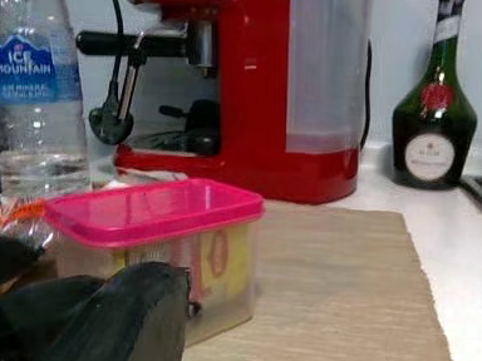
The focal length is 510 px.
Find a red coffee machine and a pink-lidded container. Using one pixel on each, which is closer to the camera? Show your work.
Red coffee machine: pixel (267, 11), depth ≈ 46.3 cm
Pink-lidded container: pixel (195, 223), depth ≈ 21.9 cm
Depths: 21.9 < 46.3
Closer to the camera: pink-lidded container
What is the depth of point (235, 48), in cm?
47.8
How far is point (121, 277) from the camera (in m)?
0.08
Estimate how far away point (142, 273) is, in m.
0.09
